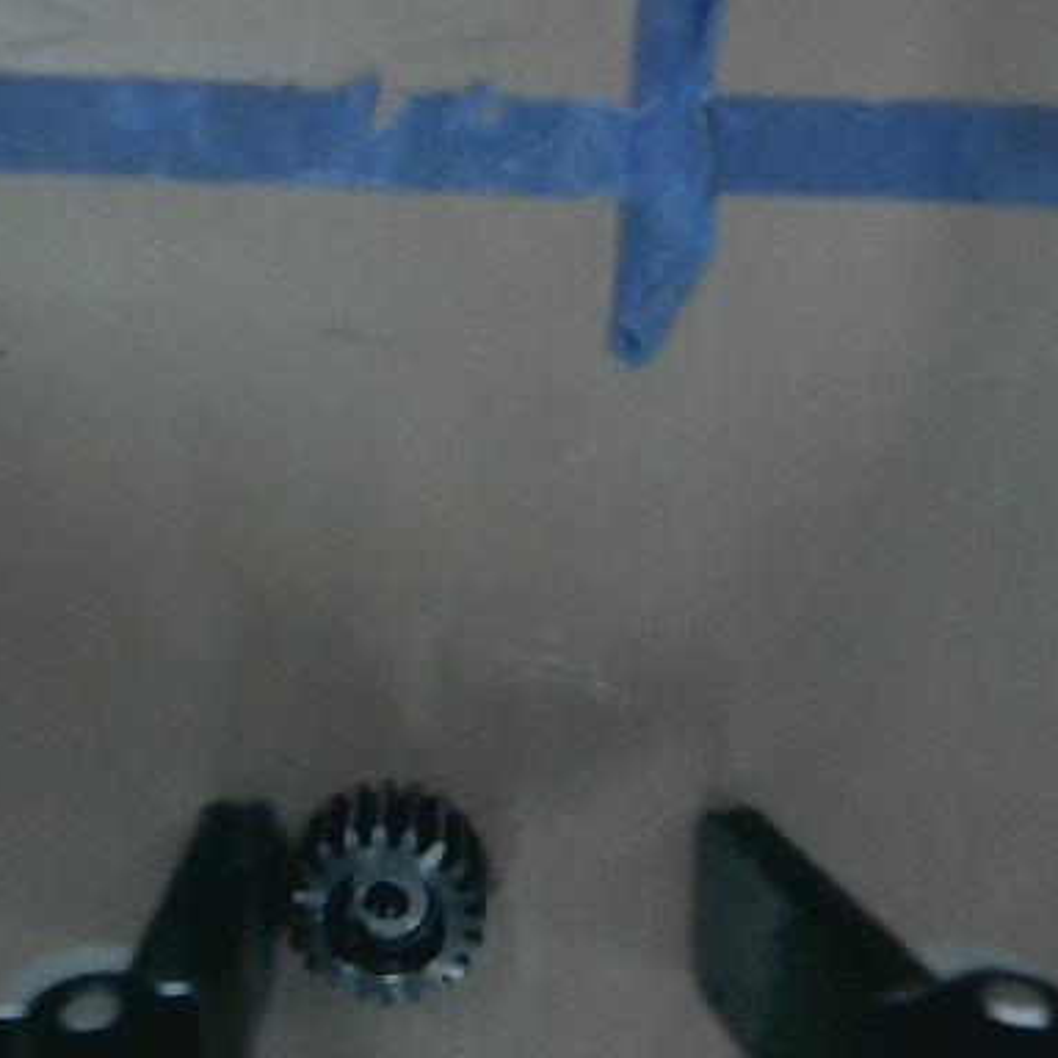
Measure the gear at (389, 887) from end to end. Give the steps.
Real span: about 2.3 cm
Edge pixels: (389, 785), (389, 1001)
Span in pixels = 1001 - 785 = 216 px
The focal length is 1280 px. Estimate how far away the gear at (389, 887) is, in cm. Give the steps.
Depth = focal length * real span / span in pixels = 1280 * 2.3 / 216 = 13.6 cm
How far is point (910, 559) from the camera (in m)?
0.14
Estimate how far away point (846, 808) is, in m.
0.14
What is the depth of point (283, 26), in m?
0.13
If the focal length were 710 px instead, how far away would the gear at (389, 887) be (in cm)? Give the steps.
Depth = focal length * real span / span in pixels = 710 * 2.3 / 216 = 7.6 cm
